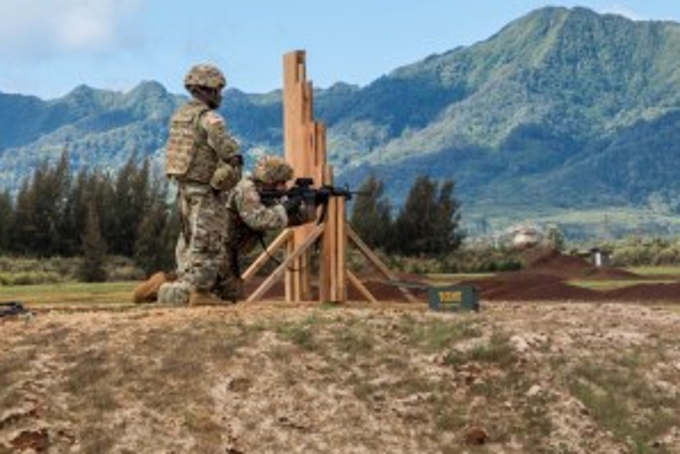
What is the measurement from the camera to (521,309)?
19.5 metres

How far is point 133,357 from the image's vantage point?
53.1ft

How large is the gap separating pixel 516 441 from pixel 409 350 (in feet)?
6.89

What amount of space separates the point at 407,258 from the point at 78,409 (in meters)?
61.8

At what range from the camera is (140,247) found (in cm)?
7338

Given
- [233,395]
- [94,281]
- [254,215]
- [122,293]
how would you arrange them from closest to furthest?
[233,395] → [254,215] → [122,293] → [94,281]

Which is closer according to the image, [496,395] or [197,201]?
[496,395]

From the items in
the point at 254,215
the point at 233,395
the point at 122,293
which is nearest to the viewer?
the point at 233,395

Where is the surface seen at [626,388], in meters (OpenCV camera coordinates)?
(3.25, 1.84, 16.05)

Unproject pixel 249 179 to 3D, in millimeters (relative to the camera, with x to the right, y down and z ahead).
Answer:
(-1239, -657, 18888)

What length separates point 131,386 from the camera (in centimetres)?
1561

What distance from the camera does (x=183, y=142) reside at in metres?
18.3

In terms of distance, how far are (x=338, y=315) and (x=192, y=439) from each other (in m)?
3.31

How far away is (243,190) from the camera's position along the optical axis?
18619mm

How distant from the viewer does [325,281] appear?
20.9m

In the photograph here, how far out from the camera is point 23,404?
599 inches

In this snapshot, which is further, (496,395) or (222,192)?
(222,192)

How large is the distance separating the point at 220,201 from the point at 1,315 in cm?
334

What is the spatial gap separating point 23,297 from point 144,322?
1158 inches

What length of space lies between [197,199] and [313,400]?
421 cm

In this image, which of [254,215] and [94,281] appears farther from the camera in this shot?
[94,281]

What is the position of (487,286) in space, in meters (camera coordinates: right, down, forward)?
(5.79, 2.34, 55.23)

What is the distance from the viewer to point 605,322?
58.9 feet
